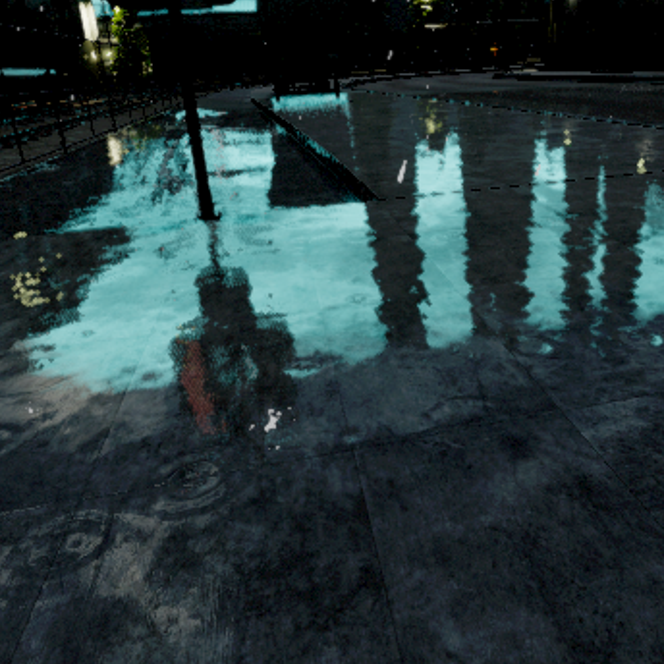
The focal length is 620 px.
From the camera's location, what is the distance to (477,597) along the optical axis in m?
1.49

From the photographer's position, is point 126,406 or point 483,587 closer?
point 483,587

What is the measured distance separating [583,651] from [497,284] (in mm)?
2216

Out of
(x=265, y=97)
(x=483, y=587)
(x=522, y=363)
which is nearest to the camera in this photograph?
(x=483, y=587)

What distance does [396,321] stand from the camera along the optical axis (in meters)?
2.99

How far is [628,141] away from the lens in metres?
7.58

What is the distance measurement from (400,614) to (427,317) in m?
1.70

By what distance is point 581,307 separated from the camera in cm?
289

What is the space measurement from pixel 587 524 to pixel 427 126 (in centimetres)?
1057

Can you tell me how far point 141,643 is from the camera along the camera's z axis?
1533 mm

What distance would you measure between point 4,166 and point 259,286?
8496mm

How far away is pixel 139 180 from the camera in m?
9.08

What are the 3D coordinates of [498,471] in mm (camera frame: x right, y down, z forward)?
(513, 416, 1876)

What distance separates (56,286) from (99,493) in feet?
7.66

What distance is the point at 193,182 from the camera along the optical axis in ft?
29.7

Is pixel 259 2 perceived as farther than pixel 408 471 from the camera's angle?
Yes

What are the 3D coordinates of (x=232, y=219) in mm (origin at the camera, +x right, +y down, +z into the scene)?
(-816, -984, 5343)

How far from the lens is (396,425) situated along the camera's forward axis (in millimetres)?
2176

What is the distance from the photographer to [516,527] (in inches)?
65.4

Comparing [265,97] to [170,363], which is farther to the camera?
[265,97]

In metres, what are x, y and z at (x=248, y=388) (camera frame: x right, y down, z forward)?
(-0.31, 0.21, 2.55)

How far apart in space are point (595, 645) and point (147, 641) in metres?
0.98

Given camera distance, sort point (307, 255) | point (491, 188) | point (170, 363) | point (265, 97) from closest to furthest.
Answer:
point (170, 363) → point (307, 255) → point (491, 188) → point (265, 97)
